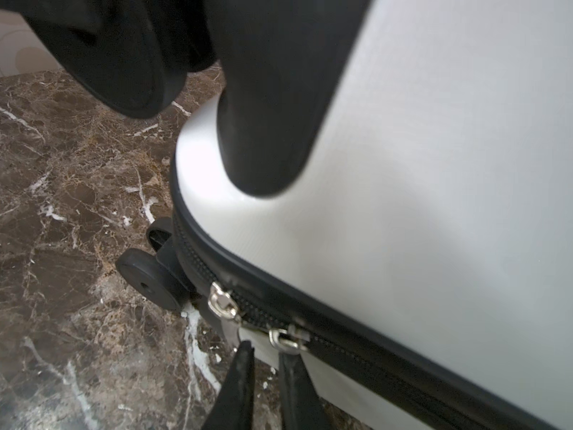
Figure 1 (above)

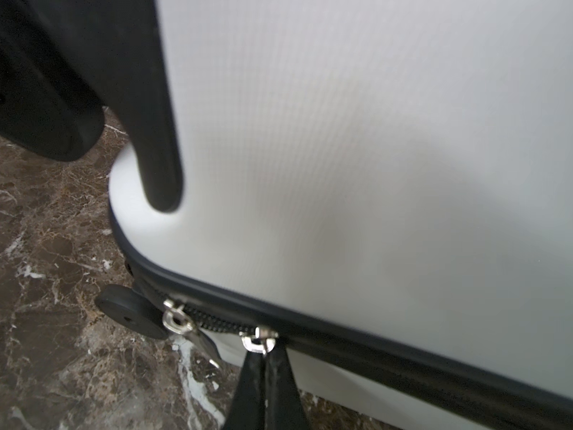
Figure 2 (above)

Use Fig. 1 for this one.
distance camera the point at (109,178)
25.6 cm
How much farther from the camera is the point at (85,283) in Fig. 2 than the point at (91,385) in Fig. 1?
5.9 cm
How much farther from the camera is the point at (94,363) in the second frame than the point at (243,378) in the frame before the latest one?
10.1 cm
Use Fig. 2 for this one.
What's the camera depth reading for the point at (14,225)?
24.4 cm
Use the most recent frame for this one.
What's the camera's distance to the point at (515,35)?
3.8 cm
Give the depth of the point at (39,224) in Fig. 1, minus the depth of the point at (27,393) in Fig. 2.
5.2 cm
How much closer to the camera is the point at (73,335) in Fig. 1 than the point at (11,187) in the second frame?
11.6 cm
